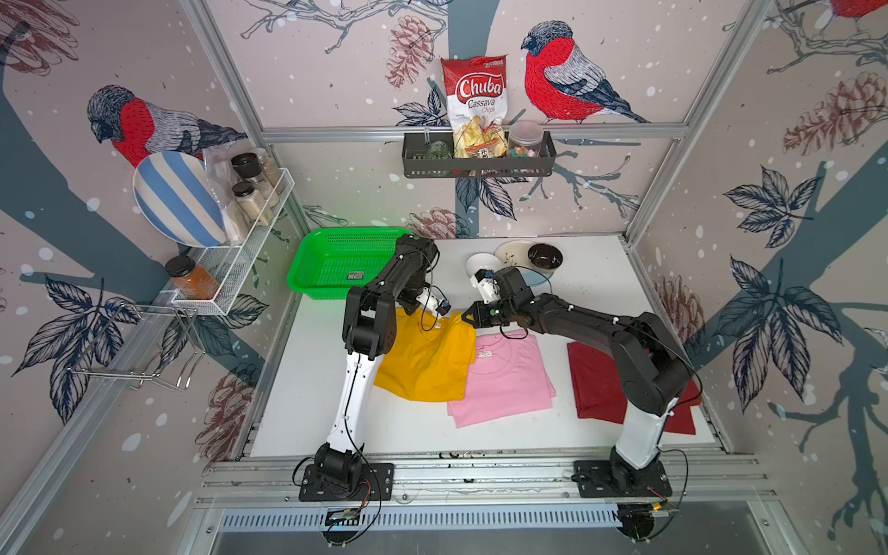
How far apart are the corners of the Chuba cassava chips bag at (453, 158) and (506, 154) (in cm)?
14.6
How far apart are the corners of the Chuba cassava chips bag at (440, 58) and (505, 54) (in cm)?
17.7
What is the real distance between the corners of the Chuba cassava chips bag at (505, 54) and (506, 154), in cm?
23.5
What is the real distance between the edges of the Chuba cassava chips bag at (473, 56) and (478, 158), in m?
0.234
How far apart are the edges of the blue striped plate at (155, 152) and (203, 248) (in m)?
0.201
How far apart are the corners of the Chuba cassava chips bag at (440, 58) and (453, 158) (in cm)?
22.6
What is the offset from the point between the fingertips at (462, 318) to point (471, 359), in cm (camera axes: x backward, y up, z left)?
1.6, -10.6, -2.3
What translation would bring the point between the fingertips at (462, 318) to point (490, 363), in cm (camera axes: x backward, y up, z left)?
-0.4, -12.2, -7.4
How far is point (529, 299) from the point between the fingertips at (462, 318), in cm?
22.3
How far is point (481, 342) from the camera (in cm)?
96.9
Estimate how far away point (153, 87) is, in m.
0.672
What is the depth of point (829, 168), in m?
0.610
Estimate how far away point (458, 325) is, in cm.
90.3
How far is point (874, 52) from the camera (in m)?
0.542
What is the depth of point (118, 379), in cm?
53.2
